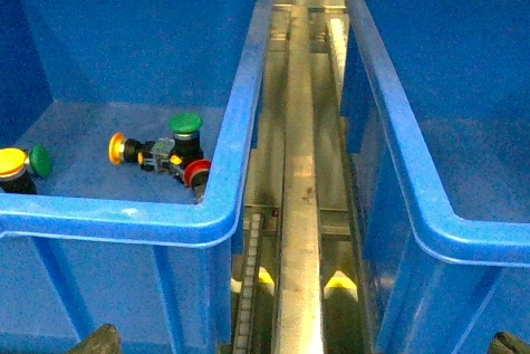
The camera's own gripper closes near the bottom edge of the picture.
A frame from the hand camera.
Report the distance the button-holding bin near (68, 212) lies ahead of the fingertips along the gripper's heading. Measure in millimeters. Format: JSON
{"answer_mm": 121}

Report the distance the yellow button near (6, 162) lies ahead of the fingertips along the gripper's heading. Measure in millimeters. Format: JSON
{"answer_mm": 353}

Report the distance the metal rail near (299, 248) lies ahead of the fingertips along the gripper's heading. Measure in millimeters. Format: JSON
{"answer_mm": 259}

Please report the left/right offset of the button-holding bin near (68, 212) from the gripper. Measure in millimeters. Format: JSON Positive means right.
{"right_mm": -101}

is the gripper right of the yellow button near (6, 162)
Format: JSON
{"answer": true}

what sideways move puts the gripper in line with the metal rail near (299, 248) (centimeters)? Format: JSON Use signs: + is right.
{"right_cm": 3.1}

